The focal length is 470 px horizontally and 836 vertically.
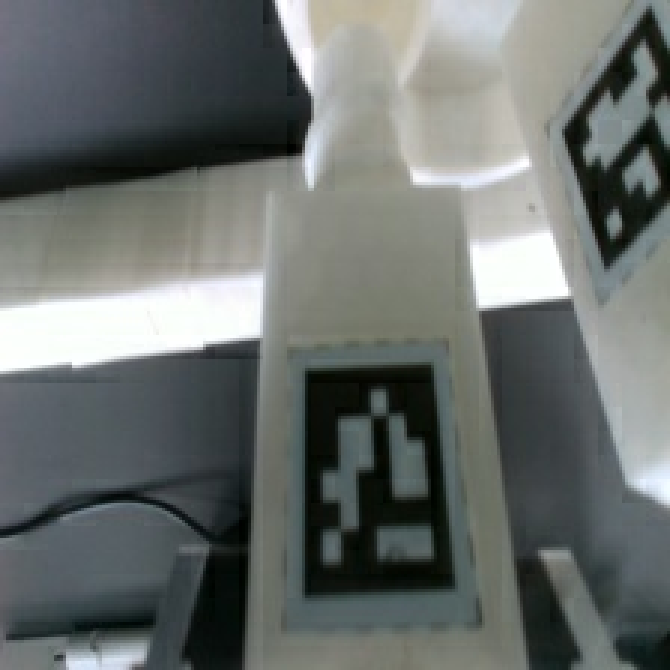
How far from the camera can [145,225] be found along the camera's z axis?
0.547ft

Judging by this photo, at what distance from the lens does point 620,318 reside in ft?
0.292

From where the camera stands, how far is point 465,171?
5.45 inches

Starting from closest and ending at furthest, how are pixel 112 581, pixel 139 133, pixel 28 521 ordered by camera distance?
pixel 139 133
pixel 28 521
pixel 112 581

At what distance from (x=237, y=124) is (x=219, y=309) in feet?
0.121

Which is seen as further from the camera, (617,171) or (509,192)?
(509,192)

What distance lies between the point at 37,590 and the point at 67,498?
120 millimetres

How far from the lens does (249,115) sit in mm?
163

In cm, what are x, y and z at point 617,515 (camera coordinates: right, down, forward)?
(19.6, 7.4, 33.5)

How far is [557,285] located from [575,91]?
0.231ft

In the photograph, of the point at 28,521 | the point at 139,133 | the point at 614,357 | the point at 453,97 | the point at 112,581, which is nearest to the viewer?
the point at 614,357

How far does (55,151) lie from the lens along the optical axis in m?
0.168

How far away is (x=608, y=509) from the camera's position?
329mm

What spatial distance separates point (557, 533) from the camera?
34.8cm

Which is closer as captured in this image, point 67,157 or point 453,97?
point 453,97

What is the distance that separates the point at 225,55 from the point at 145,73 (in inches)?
1.07

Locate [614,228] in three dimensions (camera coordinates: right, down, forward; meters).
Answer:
(0.053, -0.011, 0.091)

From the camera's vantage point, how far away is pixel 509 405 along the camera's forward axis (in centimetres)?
25.9

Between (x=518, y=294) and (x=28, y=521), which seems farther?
(x=28, y=521)

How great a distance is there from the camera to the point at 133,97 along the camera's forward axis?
0.521ft

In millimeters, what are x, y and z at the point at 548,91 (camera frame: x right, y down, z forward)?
(46, -29, 103)

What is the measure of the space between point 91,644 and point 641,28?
1.596 ft

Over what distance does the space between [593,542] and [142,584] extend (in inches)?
13.82
